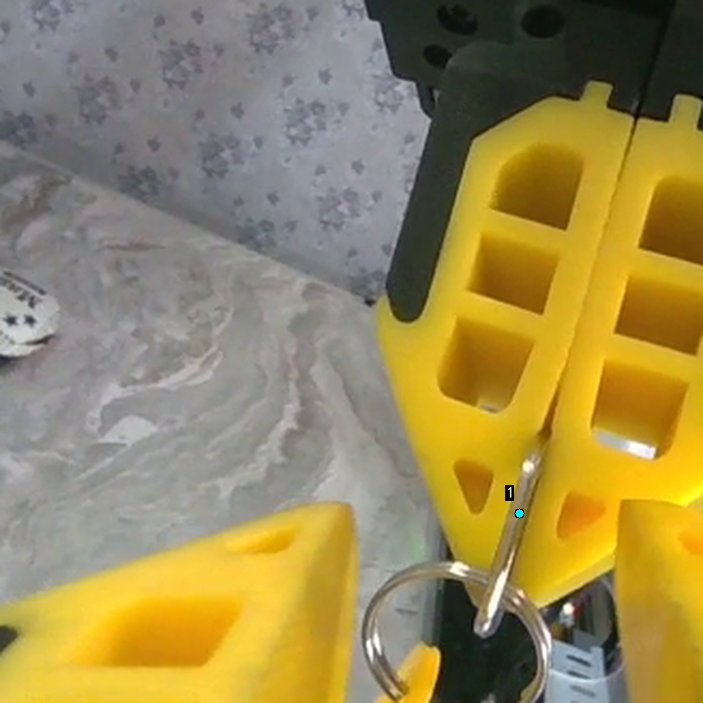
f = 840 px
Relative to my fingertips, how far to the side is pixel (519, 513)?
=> right: 0.4 centimeters
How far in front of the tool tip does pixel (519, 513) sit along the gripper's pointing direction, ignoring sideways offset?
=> 0.7 centimeters
